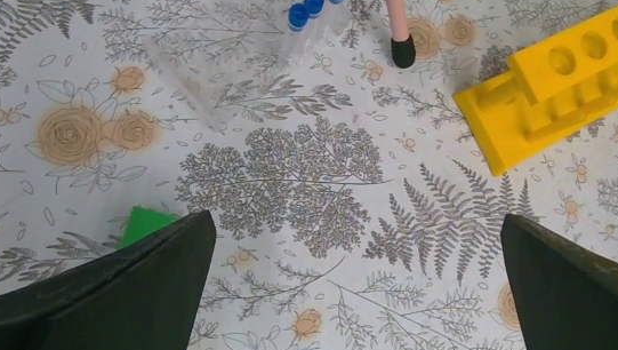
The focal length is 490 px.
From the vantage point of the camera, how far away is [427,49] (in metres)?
0.410

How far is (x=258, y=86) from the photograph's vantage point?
38.4 centimetres

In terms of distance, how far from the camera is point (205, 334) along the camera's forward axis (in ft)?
1.150

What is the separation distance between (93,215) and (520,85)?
0.308 metres

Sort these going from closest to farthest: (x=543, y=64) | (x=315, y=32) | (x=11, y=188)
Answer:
(x=543, y=64), (x=11, y=188), (x=315, y=32)

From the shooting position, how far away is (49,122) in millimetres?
360

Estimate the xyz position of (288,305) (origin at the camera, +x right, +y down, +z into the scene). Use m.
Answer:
(-0.014, 0.094, 0.361)

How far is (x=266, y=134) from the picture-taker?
379mm

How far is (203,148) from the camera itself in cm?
37.1

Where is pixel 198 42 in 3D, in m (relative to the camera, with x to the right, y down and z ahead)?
(-0.083, -0.101, 0.383)

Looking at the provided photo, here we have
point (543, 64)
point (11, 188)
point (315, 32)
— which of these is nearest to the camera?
point (543, 64)

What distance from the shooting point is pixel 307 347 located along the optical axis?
14.10 inches

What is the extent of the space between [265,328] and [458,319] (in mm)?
149

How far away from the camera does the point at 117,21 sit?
0.378 meters

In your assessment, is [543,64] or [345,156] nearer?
[543,64]

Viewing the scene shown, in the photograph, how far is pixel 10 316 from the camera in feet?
0.251

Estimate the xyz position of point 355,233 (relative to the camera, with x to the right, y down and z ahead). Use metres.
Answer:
(0.037, 0.045, 0.376)

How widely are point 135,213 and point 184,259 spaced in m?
0.212

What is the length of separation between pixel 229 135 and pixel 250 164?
0.088 feet

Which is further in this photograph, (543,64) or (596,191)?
(596,191)

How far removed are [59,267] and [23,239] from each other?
3.0 centimetres

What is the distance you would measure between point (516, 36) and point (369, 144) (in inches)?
7.00

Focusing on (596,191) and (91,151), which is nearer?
(91,151)
